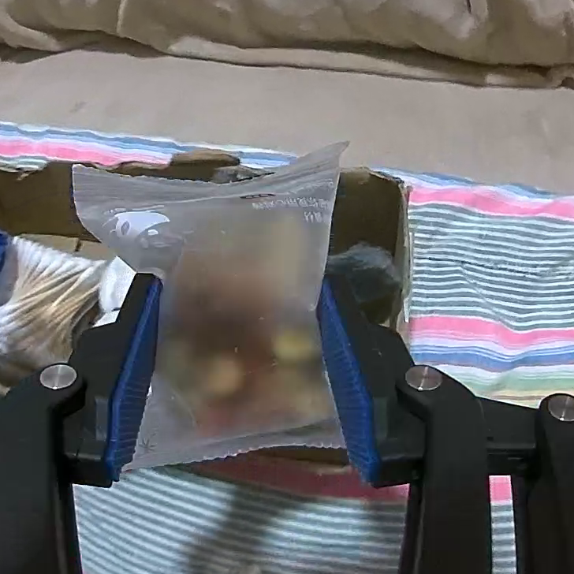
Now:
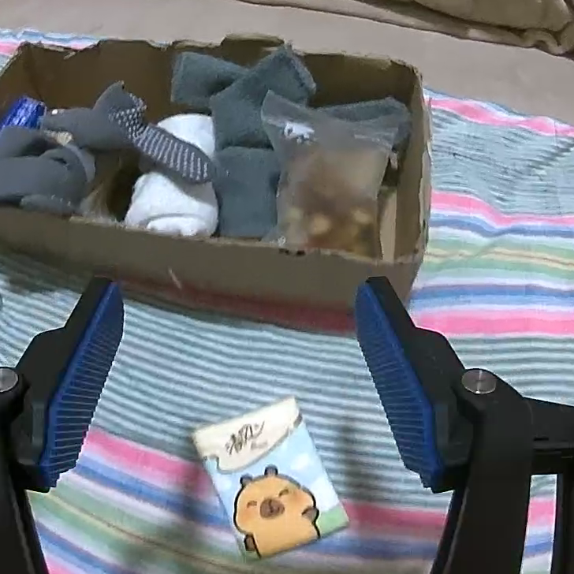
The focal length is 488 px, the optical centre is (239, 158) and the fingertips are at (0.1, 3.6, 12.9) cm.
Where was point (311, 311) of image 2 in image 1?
[284, 471]
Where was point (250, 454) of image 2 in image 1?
out of view
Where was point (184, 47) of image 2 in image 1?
[133, 169]
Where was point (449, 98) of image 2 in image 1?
[459, 184]
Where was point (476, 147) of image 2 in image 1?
[490, 249]
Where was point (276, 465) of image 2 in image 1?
out of view
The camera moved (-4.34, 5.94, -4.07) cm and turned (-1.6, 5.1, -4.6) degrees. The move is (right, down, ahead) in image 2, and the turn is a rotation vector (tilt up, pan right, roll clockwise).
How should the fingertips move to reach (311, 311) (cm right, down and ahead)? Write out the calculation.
In image 1: (284, 471)
Lens distortion: too large to triangulate
Depth by eye ≈ 22.7 cm
Right of the camera ≈ 3.5 cm
Down from the camera ≈ 7.4 cm
Offset = (right, down, depth) - fingertips = (3.5, 7.4, 22.7) - (0.1, 3.6, 12.9) = (3.4, 3.8, 9.8) cm
If I closed now, would that point be between the fingertips? no
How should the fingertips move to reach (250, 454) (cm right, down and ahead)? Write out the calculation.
In image 1: out of view, so can't triangulate
Depth by eye ≈ 16.9 cm
Right of the camera ≈ 0.4 cm
Down from the camera ≈ 11.8 cm
Offset = (right, down, depth) - fingertips = (0.4, 11.8, 16.9) - (0.1, 3.6, 12.9) = (0.3, 8.2, 4.0) cm
If I closed now, would that point be between the fingertips? no
